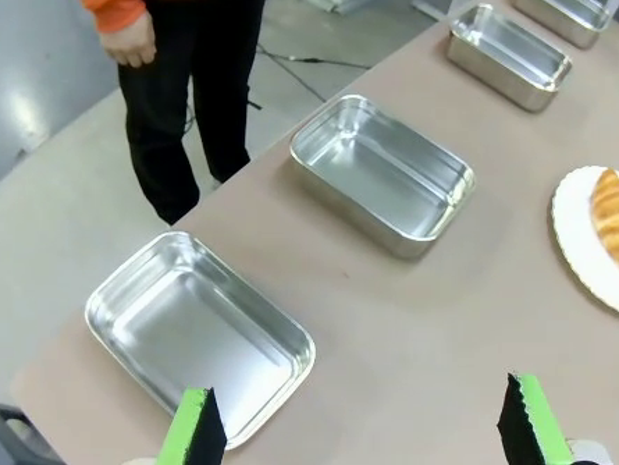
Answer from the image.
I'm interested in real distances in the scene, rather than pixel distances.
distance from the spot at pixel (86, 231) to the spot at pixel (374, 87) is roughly 47 inches
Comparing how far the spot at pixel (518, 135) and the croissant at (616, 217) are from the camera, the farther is the spot at pixel (518, 135).
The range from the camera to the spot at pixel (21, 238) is 59 inches.
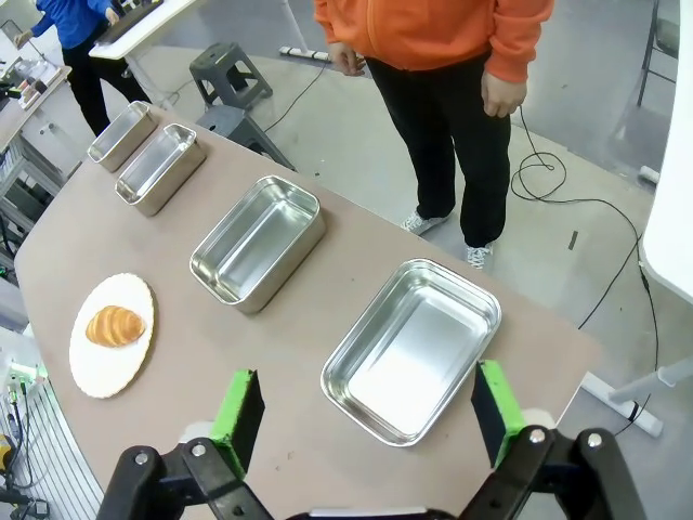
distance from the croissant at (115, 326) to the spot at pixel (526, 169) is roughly 61 inches
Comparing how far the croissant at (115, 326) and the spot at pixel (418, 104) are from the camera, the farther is the spot at pixel (418, 104).
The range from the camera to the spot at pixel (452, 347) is 17 inches.
